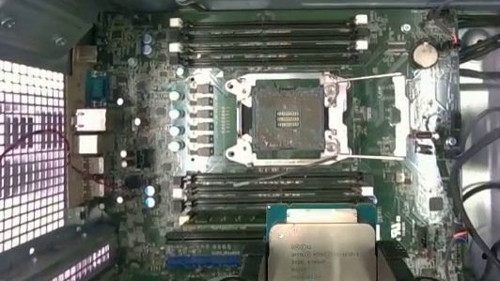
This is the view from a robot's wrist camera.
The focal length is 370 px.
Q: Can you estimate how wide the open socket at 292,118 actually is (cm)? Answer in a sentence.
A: Measured across, the open socket at 292,118 comes to 8.6 cm.
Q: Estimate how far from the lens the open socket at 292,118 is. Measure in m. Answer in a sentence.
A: The estimated depth of the open socket at 292,118 from the camera is 0.306 m.
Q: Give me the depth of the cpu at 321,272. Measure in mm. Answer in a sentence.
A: The distance between the lens and the cpu at 321,272 is 144 mm.
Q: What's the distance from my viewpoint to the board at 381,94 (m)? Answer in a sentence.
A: From the lens, the board at 381,94 is about 0.310 m away.
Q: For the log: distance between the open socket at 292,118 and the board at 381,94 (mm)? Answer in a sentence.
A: Taking depth into account, the open socket at 292,118 and the board at 381,94 are 76 mm apart.
